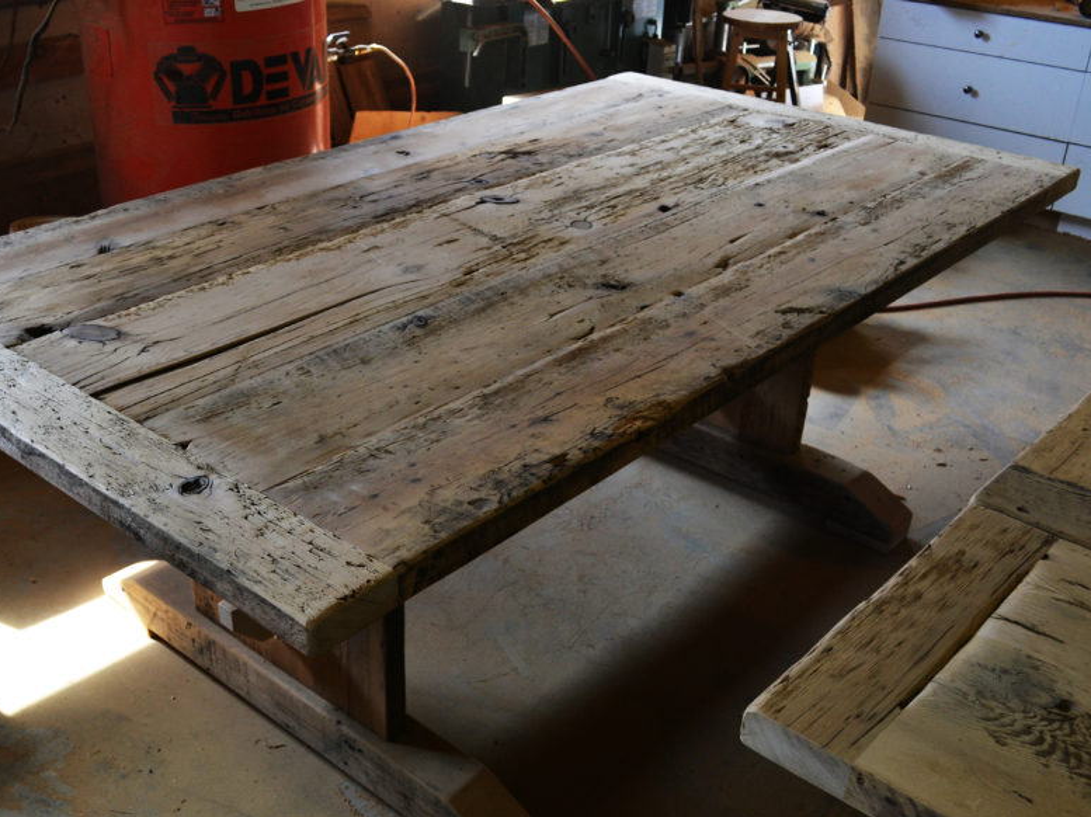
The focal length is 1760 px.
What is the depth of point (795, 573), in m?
3.857
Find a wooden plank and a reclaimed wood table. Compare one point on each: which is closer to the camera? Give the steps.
Wooden plank: at (275, 208), depth ≈ 339.6 cm
Reclaimed wood table: at (427, 368), depth ≈ 280.7 cm
Comparison: 280.7 < 339.6
Closer: reclaimed wood table
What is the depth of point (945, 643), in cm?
235.6
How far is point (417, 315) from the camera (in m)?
2.969
